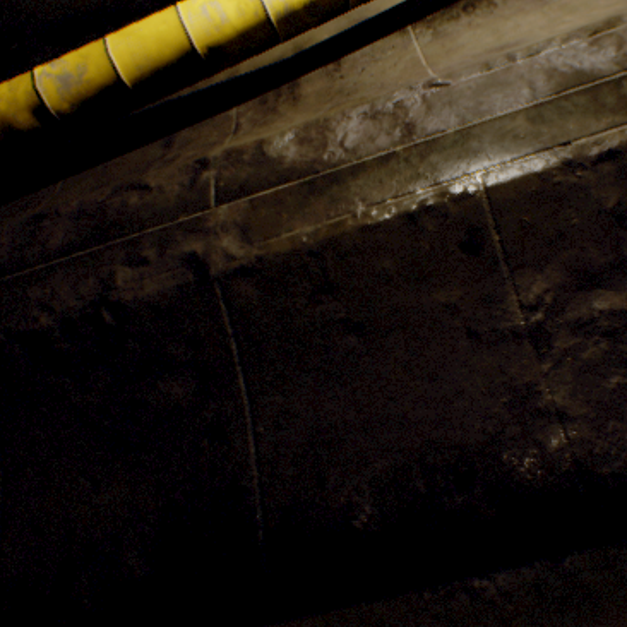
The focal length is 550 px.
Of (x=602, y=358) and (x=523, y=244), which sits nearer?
(x=602, y=358)

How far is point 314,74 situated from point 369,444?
8.61ft

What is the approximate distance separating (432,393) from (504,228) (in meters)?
0.77

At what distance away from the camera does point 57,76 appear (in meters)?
3.60

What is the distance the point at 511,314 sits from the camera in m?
2.23

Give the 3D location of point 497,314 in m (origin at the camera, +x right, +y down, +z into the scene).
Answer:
(0.79, 0.00, 2.24)

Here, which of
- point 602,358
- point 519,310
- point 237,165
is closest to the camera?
point 602,358

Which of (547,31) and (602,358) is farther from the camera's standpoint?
(547,31)

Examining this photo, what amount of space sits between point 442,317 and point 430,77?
142 centimetres

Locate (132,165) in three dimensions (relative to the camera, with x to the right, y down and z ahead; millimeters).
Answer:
(-1138, -952, 3787)

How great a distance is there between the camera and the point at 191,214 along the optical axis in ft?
9.43

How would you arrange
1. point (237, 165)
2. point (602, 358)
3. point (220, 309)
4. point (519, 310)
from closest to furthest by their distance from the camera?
point (602, 358) → point (519, 310) → point (220, 309) → point (237, 165)

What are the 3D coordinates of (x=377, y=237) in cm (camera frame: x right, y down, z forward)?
(29, -33, 241)

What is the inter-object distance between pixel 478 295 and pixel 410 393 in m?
0.51

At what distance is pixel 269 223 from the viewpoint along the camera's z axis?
2647mm

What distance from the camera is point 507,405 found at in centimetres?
211

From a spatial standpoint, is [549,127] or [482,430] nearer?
[482,430]

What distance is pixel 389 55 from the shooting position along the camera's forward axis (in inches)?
141

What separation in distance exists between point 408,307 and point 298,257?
0.54m

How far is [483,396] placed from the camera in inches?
84.6

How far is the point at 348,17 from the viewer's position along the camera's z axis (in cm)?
425

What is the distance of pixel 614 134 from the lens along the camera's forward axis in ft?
7.25

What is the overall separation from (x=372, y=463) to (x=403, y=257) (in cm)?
89
